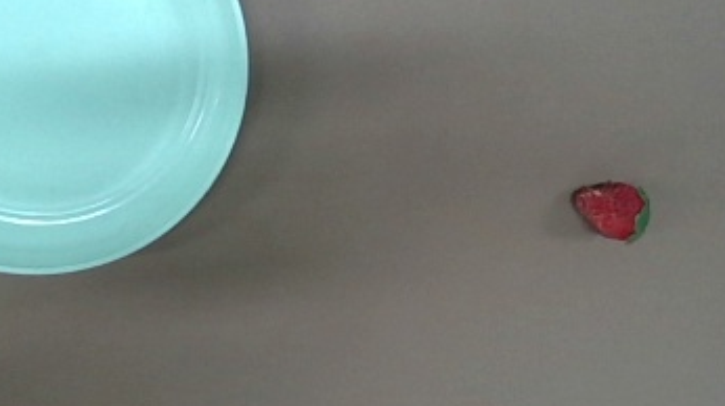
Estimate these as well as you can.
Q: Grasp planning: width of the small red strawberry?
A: approx. 39 millimetres
